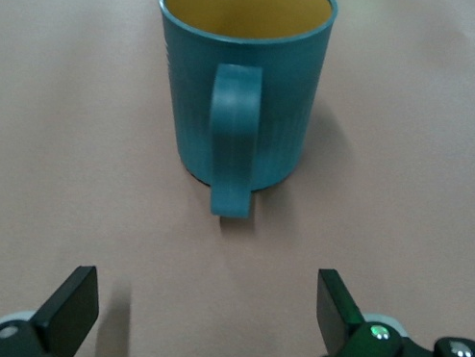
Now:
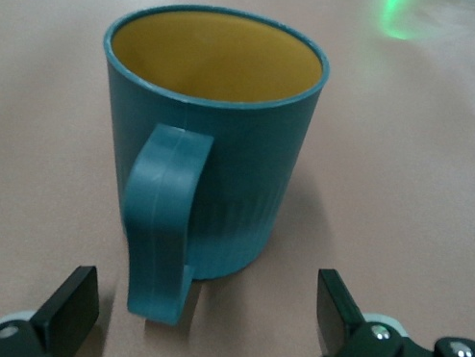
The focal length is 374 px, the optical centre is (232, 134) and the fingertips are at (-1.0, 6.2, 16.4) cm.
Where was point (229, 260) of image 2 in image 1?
[275, 170]
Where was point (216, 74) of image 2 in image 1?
[239, 25]
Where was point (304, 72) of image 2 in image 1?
[316, 10]
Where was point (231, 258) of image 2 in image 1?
[276, 168]
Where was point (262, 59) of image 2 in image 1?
[277, 5]
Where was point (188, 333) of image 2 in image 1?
[254, 229]
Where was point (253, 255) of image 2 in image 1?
[291, 167]
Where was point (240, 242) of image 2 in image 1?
[282, 155]
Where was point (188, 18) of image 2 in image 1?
out of view
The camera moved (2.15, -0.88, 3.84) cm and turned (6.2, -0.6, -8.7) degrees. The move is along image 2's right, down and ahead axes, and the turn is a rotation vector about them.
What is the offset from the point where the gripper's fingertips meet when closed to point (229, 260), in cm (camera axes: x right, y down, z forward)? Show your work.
In image 1: (275, 170)
Lens distortion: small
Without the rotation = (275, 170) rotated by (-6.2, 0.6, 8.7) degrees = (271, 218)
Disparity in x = 271 − 229 = 42 px
Pixels from centre = 271 − 232 = 39 px
Depth = (focal length × move right − pixels from centre × move ahead) ÷ disparity = (374 × 2.15 − 39 × 3.84) ÷ 42 = (804.1 − 149.76) ÷ 42 = 654.34 ÷ 42 = 15.6 cm
Right of the camera = (x − centre x) × depth ÷ focal length = (229 − 232) × 15.6 ÷ 374 = -0.1 cm
Down from the camera = (y − centre y) × depth ÷ focal length = (260 − 134) × 15.6 ÷ 374 = 5.3 cm
Offset = (right, down, depth) − fingertips = (-0.1, 5.3, 15.6) − (-1.0, 6.2, 16.4) = (0.9, -0.9, -0.8) cm
Between the fingers? yes
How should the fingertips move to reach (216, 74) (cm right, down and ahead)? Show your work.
In image 1: (239, 25)
Lens distortion: small
Without the rotation = (239, 25) rotated by (-6.2, 0.6, 8.7) degrees = (256, 70)
Disparity in x = 256 − 216 = 40 px
Pixels from centre = 256 − 232 = 24 px
Depth = (focal length × move right − pixels from centre × move ahead) ÷ disparity = (374 × 2.15 − 24 × 3.84) ÷ 40 = (804.1 − 92.16) ÷ 40 = 711.94 ÷ 40 = 17.8 cm
Right of the camera = (x − centre x) × depth ÷ focal length = (216 − 232) × 17.8 ÷ 374 = -0.8 cm
Down from the camera = (y − centre y) × depth ÷ focal length = (74 − 134) × 17.8 ÷ 374 = -2.9 cm
Offset = (right, down, depth) − fingertips = (-0.8, -2.9, 17.8) − (-1.0, 6.2, 16.4) = (0.2, -9.1, 1.4) cm
Between the fingers? no
